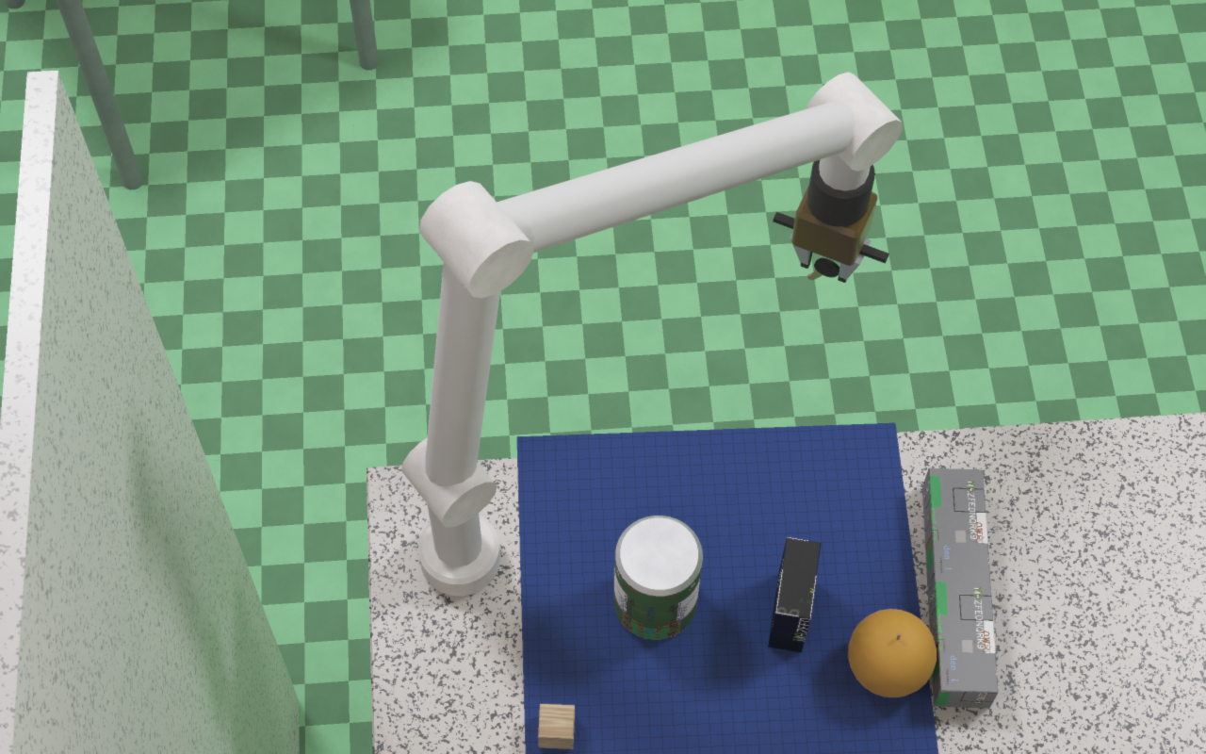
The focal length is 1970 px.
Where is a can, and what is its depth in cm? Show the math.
Pixel: (657, 577)
Edges: (614, 575), (699, 579)
Size in the image = sqrt((699 - 614)**2 + (579 - 575)**2) = 85 px
True size ~ 7.1 cm
Depth = focal length * true size / size in the image = 1970 * 7.1 / 85 = 164.6 cm
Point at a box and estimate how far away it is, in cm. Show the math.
Pixel: (794, 595)
Edges: (786, 649), (802, 540)
Size in the image = sqrt((802 - 786)**2 + (649 - 540)**2) = 110 px
True size ~ 10.1 cm
Depth = focal length * true size / size in the image = 1970 * 10.1 / 110 = 180.9 cm
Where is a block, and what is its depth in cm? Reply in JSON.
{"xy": [556, 726], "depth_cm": 167.4}
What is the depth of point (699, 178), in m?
1.468
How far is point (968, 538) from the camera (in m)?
1.748
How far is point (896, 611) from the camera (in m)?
1.697
